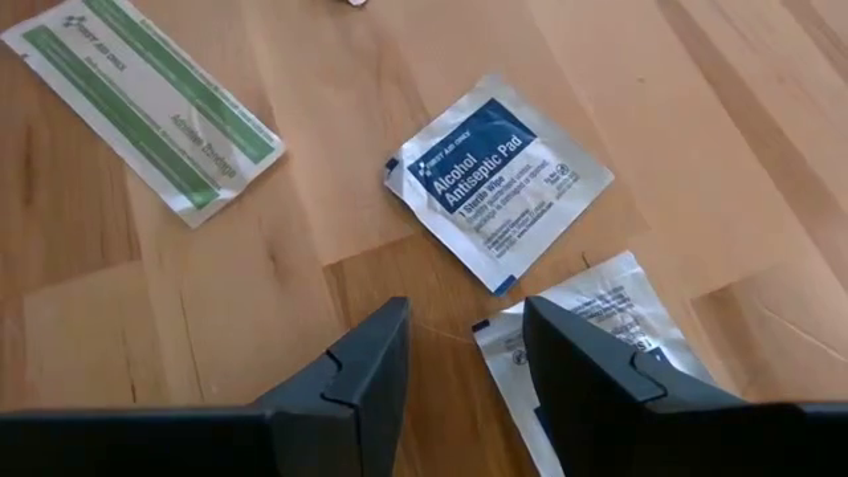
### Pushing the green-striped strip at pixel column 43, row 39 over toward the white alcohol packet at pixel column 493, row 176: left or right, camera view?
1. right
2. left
1

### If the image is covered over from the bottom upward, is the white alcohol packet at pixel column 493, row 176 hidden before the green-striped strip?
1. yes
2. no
1

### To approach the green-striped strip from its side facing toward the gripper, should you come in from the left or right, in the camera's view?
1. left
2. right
2

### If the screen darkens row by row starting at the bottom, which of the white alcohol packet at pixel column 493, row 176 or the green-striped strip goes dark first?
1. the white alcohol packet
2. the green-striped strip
1

